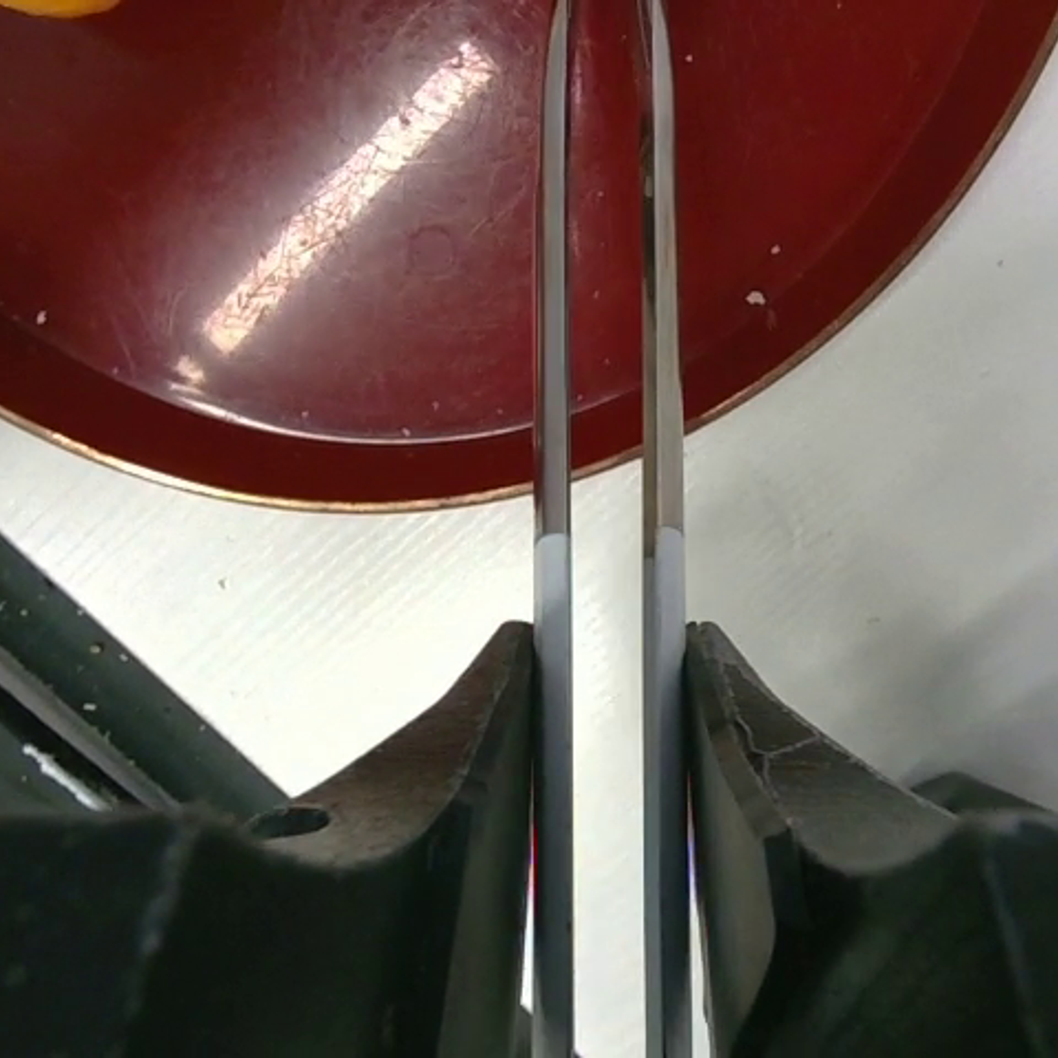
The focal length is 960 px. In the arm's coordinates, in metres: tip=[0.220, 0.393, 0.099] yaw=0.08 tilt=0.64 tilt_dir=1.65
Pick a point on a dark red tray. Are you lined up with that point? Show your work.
Dark red tray: pixel (168, 210)
Where the gripper would land if lowered vertically: (614, 513)
Gap right in the picture: about -0.102 m
Gap up in the picture: about 0.071 m
Picture right, in the arm's axes = (cos(yaw), sin(yaw)) = (cos(0.08), sin(0.08)) = (0.997, 0.080)
Picture up, in the arm's axes = (-sin(yaw), cos(yaw)) = (-0.080, 0.997)
Move = gap right * picture right + gap up * picture up = -0.102 * (0.997, 0.080) + 0.071 * (-0.080, 0.997) = (-0.107, 0.063) m
Target = tip + move = (0.220, 0.393) + (-0.107, 0.063) = (0.113, 0.456) m
Distance to move = sqrt((-0.107)^2 + 0.063^2) = 0.124 m
Lined up (within 0.02 m)? 0.124 >= 0.02, so no
